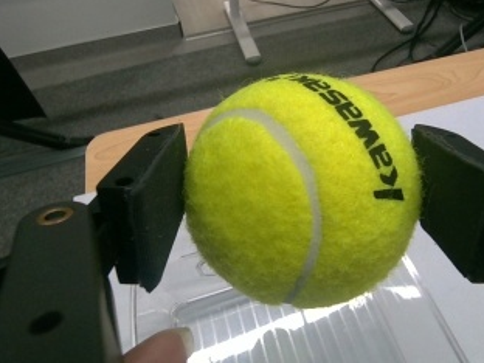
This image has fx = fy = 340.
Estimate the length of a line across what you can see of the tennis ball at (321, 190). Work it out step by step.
Physical span ≈ 5.5 cm
Endpoints: (186, 190), (419, 190)
Span in pixels = 419 − 186 = 233 px
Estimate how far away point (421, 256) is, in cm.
27.4
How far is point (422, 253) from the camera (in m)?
0.276
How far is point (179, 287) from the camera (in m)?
0.257
